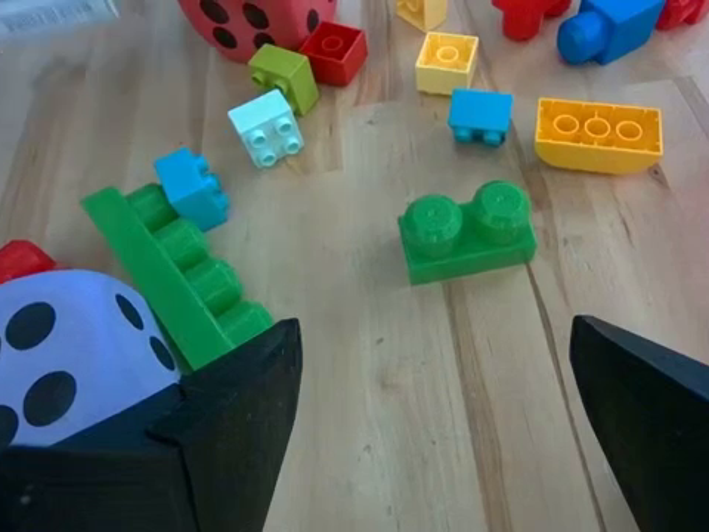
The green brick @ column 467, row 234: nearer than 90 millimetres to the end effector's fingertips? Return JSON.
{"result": false}
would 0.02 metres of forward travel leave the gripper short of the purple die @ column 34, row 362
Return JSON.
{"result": true}
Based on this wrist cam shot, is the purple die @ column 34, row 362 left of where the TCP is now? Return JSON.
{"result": true}
